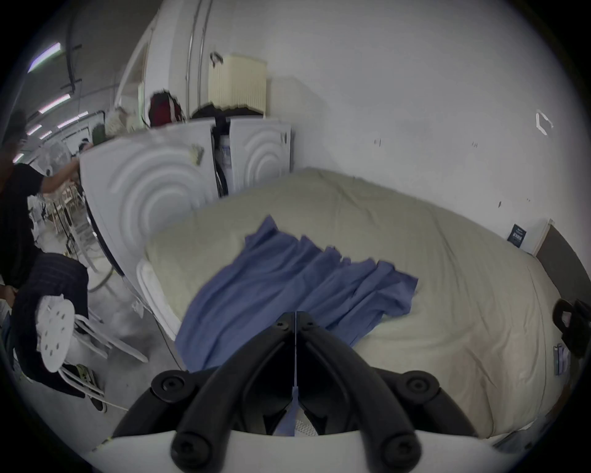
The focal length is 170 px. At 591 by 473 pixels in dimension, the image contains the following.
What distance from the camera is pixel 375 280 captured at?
315 millimetres

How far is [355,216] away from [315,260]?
0.980 feet

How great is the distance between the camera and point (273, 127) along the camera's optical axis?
0.935 m

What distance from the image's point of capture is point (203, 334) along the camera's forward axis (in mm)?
236

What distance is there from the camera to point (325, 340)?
0.242 ft

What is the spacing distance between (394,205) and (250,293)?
2.296ft

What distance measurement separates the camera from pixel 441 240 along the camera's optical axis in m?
0.491

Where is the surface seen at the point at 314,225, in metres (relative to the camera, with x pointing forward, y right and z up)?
(0.514, 0.054, 0.034)

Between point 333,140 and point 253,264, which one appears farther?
point 333,140

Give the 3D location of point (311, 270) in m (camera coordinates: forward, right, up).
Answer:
(0.342, 0.031, -0.067)

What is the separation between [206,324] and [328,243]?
0.336 meters

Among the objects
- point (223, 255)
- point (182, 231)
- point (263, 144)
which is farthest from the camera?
point (263, 144)

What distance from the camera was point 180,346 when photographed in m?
0.228

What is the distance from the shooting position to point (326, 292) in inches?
11.91

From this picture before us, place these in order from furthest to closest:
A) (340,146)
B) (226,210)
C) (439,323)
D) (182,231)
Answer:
(340,146) > (226,210) > (182,231) > (439,323)

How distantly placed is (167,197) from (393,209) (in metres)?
0.921

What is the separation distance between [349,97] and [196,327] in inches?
53.47

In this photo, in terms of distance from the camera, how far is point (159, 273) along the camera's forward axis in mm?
319

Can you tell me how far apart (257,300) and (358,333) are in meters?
0.178

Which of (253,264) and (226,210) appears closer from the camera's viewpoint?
(253,264)

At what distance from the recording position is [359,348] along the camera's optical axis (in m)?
0.231

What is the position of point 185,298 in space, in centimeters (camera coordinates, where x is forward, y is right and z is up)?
(28.0, -21.2, -11.7)

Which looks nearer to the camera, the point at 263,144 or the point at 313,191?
the point at 313,191
